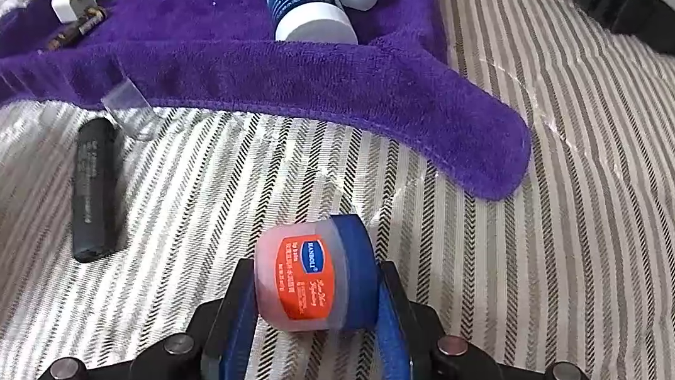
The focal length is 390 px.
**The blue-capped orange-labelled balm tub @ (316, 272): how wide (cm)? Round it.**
~4 cm

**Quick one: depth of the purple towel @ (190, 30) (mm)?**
~223 mm

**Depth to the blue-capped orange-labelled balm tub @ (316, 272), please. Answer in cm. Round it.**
~11 cm

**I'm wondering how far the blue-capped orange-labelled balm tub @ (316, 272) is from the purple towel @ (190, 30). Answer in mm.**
~183 mm

